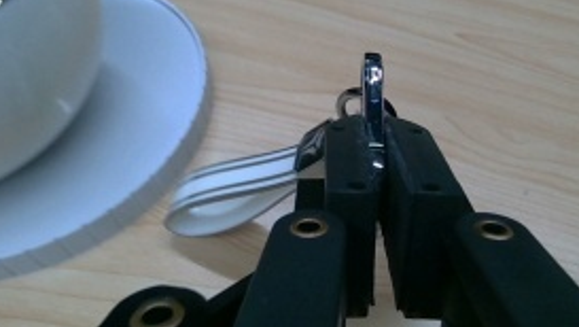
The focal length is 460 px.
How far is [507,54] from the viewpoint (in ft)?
0.786

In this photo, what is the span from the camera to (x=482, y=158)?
0.204 meters

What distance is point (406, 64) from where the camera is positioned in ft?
0.781

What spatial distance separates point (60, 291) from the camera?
18.2 centimetres

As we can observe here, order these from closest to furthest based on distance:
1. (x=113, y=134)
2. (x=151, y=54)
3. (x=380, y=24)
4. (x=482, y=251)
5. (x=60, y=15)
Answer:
(x=482, y=251) < (x=60, y=15) < (x=113, y=134) < (x=151, y=54) < (x=380, y=24)

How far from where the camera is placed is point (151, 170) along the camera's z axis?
192 millimetres

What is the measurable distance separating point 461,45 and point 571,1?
3.42 inches

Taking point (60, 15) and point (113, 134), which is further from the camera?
point (113, 134)

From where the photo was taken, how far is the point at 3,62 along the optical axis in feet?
0.455

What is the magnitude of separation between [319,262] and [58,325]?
0.146m

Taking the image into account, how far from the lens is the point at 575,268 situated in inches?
6.85

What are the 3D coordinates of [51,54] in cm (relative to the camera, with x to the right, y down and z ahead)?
(-7.5, -3.5, 15.2)

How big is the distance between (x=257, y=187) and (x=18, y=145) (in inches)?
3.25

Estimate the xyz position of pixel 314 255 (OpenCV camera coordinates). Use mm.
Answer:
(4, 13, 67)

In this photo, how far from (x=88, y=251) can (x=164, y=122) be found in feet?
0.196

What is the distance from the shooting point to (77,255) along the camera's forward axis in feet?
0.620

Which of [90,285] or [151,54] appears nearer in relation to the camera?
[90,285]

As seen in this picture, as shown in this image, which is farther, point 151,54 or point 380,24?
point 380,24

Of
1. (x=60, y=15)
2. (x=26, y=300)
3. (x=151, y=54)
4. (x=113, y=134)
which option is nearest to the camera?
(x=60, y=15)

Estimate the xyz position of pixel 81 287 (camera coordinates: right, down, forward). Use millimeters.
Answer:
(-77, 46, 182)

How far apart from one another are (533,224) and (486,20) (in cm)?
13.0

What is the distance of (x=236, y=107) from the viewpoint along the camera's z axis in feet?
0.745

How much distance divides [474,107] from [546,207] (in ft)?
0.195
